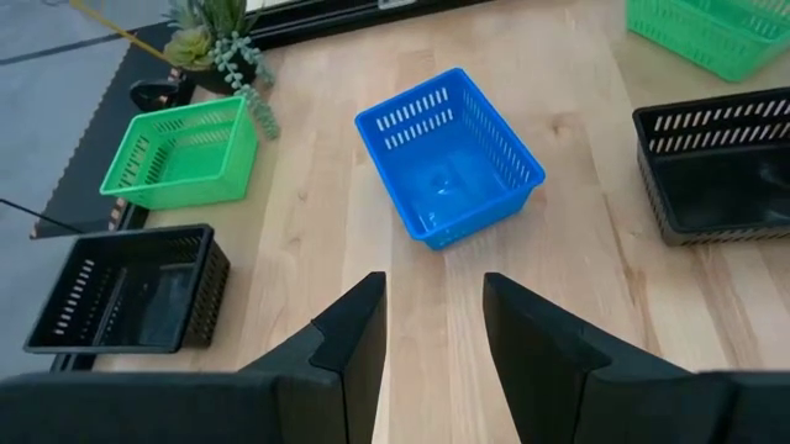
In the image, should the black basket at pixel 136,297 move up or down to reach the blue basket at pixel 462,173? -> up
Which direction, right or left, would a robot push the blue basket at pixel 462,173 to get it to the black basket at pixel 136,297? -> left
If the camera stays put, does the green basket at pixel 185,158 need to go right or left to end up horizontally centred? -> right
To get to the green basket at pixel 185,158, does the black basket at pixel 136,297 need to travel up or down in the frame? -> up
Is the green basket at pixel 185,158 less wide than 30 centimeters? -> yes
